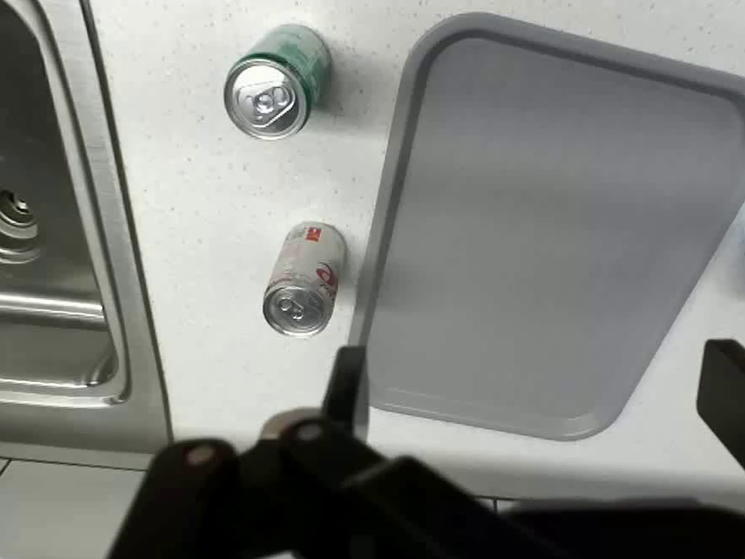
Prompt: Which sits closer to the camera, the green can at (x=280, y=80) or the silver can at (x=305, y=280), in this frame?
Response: green can

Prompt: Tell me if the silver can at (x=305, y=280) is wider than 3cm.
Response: Yep.

